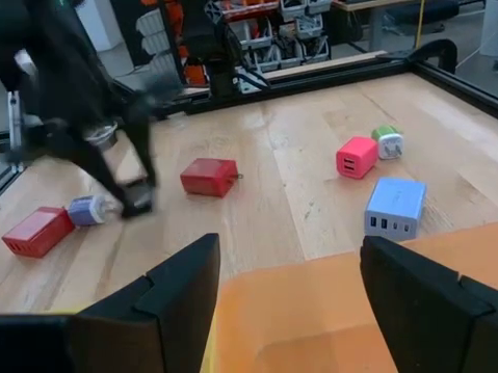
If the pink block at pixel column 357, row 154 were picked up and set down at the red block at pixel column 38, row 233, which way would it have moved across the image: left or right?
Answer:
left
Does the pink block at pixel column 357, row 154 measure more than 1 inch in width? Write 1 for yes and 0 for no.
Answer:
1
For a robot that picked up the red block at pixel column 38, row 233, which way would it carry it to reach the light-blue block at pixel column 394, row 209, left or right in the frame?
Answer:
right
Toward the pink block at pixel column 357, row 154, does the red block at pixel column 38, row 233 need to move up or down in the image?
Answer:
up
